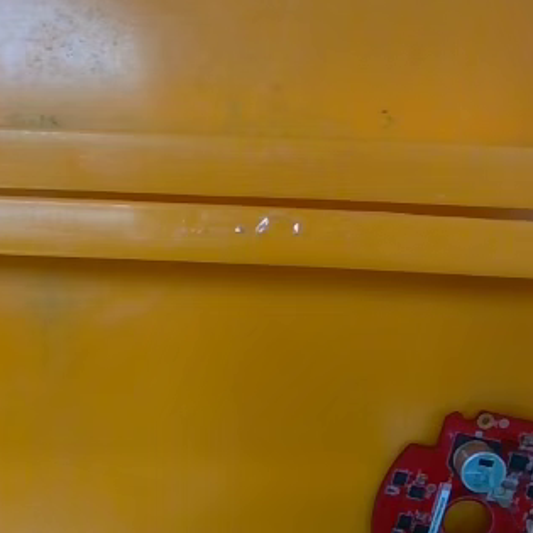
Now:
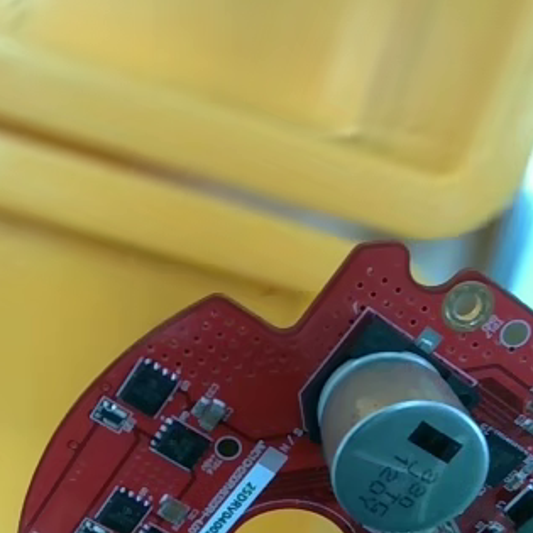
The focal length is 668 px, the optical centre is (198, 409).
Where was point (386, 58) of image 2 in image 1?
out of view
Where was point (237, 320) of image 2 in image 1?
moved
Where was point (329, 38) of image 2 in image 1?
out of view
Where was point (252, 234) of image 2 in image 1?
out of view
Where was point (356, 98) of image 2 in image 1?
out of view
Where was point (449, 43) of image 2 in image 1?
out of view
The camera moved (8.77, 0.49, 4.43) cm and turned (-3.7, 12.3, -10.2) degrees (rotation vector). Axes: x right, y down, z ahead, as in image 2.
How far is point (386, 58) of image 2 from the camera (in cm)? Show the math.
Same point in image 1: out of view, so can't triangulate
Depth ≈ 20.7 cm
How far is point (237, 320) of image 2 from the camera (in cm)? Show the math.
Same point in image 1: it moved, so can't triangulate
Depth ≈ 9.1 cm
